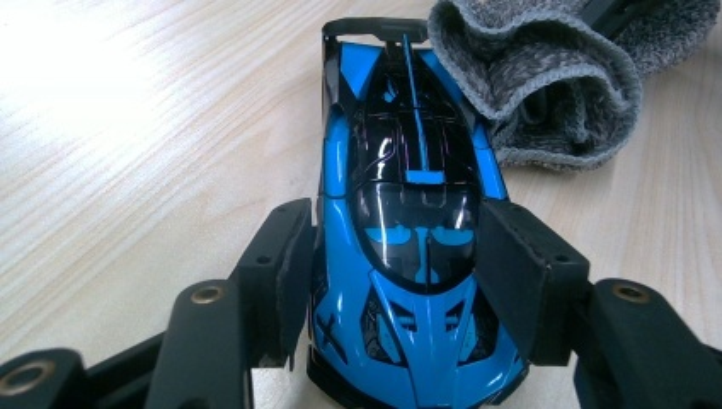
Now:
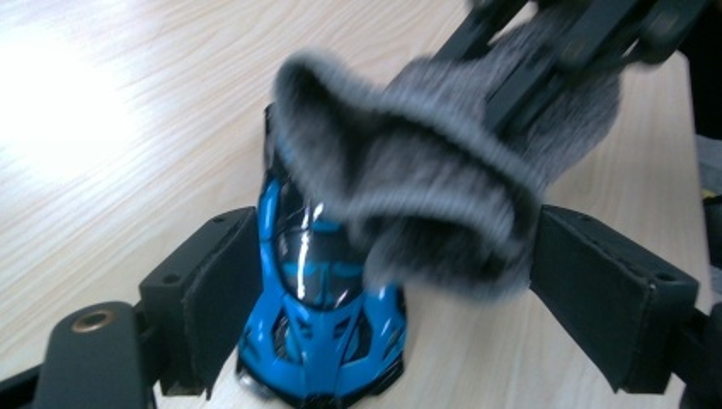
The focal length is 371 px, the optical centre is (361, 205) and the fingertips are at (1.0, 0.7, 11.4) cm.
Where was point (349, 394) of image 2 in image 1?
[472, 406]
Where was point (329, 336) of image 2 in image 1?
[439, 327]
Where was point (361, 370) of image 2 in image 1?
[485, 374]
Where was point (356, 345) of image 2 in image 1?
[474, 340]
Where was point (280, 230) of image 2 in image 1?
[356, 186]
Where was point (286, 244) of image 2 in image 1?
[368, 204]
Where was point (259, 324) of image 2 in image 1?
[342, 311]
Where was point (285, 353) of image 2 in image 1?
[379, 350]
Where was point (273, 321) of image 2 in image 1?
[362, 306]
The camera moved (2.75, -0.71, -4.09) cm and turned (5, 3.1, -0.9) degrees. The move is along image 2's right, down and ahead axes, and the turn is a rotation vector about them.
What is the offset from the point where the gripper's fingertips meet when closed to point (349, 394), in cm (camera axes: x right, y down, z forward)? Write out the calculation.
Match in image 1: (472, 406)
Lens distortion: small
Without the rotation = (472, 406) rotated by (-5, -3.1, 0.9) degrees = (452, 448)
Parallax in x = 452 - 349 = 103 px
Pixels from centre = 452 - 361 = 91 px
Depth = (focal length * move right - pixels from centre * move ahead) / parallax = (371 * 2.75 - 91 * (-4.09)) / 103 = (1020.25 - (-372.19)) / 103 = 1392.44 / 103 = 13.5 cm
Right of the camera = (x - centre x) * depth / focal length = (349 - 361) * 13.5 / 371 = -0.4 cm
Down from the camera = (y - centre y) * depth / focal length = (394 - 205) * 13.5 / 371 = 6.9 cm
From the fingertips = (right, down, depth) - fingertips = (-0.4, 6.9, 13.5) - (1.0, 0.7, 11.4) = (-1.4, 6.2, 2.1) cm
Between the fingers? no
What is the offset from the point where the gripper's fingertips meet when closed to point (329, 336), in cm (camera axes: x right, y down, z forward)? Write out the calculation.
Match in image 1: (439, 327)
Lens distortion: small
Without the rotation = (439, 327) rotated by (-5, -3.1, 0.9) degrees = (418, 364)
Parallax in x = 418 - 329 = 89 px
Pixels from centre = 418 - 361 = 57 px
Depth = (focal length * move right - pixels from centre * move ahead) / parallax = (371 * 2.75 - 57 * (-4.09)) / 89 = (1020.25 - (-233.13)) / 89 = 1253.38 / 89 = 14.1 cm
Right of the camera = (x - centre x) * depth / focal length = (329 - 361) * 14.1 / 371 = -1.2 cm
Down from the camera = (y - centre y) * depth / focal length = (336 - 205) * 14.1 / 371 = 5.0 cm
From the fingertips = (right, down, depth) - fingertips = (-1.2, 5.0, 14.1) - (1.0, 0.7, 11.4) = (-2.2, 4.3, 2.7) cm
Between the fingers? no
